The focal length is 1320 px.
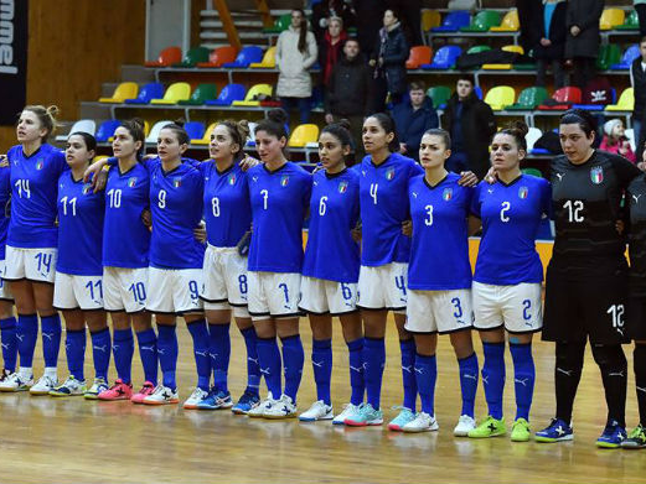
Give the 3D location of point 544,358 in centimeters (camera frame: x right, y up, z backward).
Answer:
(200, -105, -1183)

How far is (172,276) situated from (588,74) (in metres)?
9.22

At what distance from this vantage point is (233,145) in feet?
29.0

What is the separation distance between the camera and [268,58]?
66.2 feet

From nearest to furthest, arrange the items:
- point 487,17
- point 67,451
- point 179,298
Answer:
point 67,451 → point 179,298 → point 487,17

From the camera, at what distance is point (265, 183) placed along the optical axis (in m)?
8.64

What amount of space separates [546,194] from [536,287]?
57 centimetres

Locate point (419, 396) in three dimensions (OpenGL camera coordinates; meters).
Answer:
(0.67, -1.07, -9.10)

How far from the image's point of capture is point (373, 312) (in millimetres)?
8349

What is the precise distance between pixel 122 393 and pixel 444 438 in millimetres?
2515

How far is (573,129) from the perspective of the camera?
7741 mm

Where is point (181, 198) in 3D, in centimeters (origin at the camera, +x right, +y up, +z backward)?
(-96, 29, -895)

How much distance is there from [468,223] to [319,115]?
11256 millimetres

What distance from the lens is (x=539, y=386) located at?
33.7 ft

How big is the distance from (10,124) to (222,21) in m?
3.96

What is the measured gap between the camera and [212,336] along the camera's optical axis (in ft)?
29.6

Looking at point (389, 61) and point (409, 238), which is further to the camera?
point (389, 61)

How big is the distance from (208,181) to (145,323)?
1139mm

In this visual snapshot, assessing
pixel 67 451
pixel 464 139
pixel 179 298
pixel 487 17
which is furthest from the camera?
pixel 487 17

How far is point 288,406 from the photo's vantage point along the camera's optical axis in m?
8.67

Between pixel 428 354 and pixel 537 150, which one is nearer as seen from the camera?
pixel 428 354

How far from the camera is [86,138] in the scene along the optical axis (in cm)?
936
